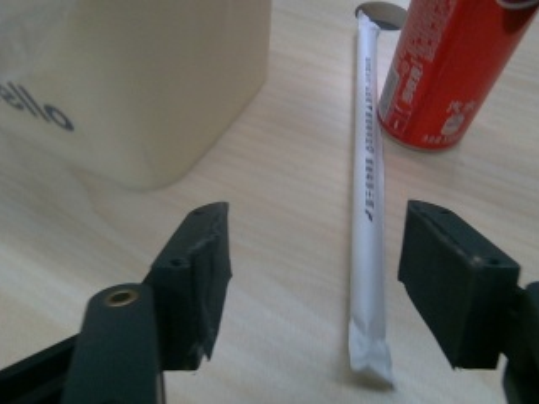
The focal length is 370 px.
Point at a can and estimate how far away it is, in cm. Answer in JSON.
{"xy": [462, 34], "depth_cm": 16.4}
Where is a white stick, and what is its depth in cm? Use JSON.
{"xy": [371, 361], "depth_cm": 15.8}
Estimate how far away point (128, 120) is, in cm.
16.1
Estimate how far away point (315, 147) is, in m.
0.23
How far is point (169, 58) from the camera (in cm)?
15.4
